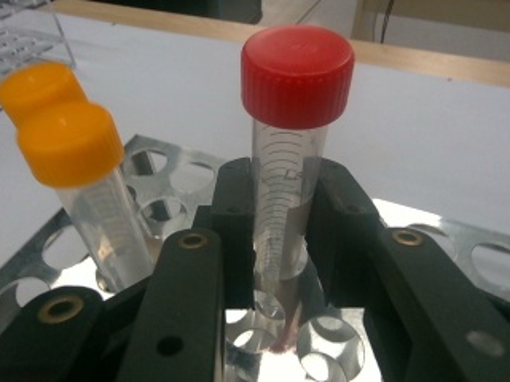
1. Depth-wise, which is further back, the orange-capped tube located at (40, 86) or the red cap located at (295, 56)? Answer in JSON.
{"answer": "orange-capped tube"}
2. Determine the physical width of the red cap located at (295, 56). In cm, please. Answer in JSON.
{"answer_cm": 2.0}
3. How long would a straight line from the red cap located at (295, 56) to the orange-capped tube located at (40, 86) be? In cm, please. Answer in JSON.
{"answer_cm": 7.2}
